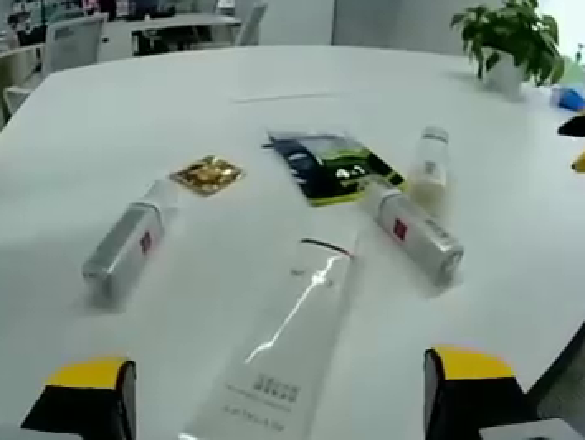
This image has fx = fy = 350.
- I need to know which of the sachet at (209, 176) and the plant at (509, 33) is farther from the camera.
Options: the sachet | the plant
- the plant
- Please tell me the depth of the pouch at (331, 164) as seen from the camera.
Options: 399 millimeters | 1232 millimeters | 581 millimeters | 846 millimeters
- 399 millimeters
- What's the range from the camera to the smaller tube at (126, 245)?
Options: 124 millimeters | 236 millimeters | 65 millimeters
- 236 millimeters
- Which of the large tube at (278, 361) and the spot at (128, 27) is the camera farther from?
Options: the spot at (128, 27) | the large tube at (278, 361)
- the spot at (128, 27)
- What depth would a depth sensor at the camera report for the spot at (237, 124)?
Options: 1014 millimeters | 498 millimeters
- 498 millimeters
